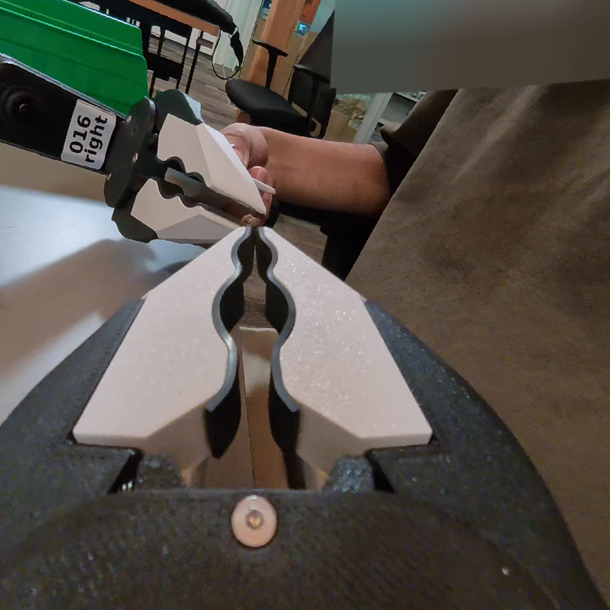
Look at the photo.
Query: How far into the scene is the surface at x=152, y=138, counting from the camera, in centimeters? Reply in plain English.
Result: In this image, the depth of the surface at x=152, y=138 is roughly 20.5cm.
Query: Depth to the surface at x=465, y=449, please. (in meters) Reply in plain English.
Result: Looking through the camera, the surface at x=465, y=449 is about 0.070m away.
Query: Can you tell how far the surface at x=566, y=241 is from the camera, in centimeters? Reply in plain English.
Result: The surface at x=566, y=241 is at a depth of 17.7cm.
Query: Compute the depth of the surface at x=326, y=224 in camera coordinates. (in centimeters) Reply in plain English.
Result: The surface at x=326, y=224 is at a depth of 44.0cm.
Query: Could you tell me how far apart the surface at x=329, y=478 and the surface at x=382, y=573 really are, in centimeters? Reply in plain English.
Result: The actual distance between the surface at x=329, y=478 and the surface at x=382, y=573 is close to 1.5cm.
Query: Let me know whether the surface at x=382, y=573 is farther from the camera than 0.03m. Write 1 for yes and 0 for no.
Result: 1
